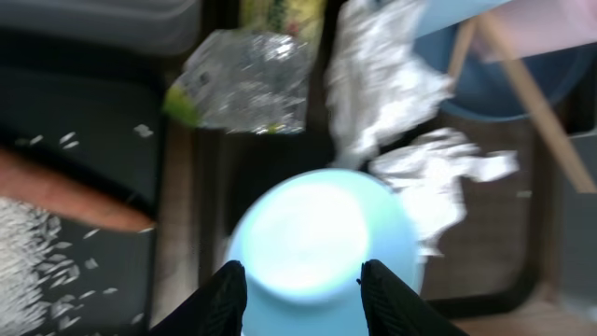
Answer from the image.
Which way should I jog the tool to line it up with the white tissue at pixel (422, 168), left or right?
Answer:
right
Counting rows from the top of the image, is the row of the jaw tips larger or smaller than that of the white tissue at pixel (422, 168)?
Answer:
larger
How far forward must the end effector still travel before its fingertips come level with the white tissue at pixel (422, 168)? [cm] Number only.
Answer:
10.7
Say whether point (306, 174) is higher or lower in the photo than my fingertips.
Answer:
higher
